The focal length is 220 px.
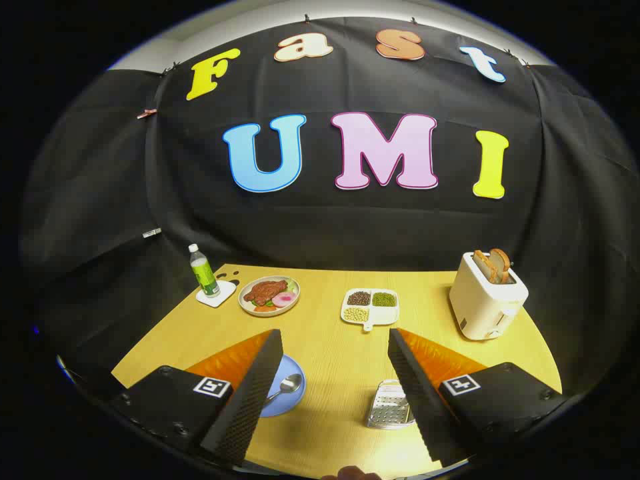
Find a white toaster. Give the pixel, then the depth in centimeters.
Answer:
(485,300), 33.7 centimeters

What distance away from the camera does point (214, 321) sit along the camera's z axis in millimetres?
573

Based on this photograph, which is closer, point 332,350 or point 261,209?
point 332,350

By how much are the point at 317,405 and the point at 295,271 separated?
61.0cm

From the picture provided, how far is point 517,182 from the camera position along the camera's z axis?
0.58 metres

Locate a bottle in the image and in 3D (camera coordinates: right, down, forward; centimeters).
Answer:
(203, 270), at (-39.6, 11.2, 66.0)

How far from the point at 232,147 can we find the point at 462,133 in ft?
2.82

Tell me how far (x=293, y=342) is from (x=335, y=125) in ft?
2.51

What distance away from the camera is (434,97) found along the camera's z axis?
1.702 ft

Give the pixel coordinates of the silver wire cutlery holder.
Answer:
(387, 405)

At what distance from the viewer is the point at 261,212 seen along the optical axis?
84.5 cm

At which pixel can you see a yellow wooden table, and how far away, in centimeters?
(333, 360), 41.8 centimeters

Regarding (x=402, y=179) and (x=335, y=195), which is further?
(x=335, y=195)

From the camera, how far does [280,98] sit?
2.060 feet

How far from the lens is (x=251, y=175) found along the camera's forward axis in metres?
0.79

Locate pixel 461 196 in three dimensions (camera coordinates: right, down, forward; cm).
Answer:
(51.2, -19.2, 66.8)

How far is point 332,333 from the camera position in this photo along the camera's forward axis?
1.665ft

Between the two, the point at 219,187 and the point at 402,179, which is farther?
the point at 219,187

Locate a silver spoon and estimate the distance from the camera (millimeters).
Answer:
(287, 385), 344 millimeters

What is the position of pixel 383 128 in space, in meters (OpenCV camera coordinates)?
(0.203, -0.433, 0.621)

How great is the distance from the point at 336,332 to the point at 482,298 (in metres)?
0.36

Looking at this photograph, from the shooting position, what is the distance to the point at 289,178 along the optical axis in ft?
2.51
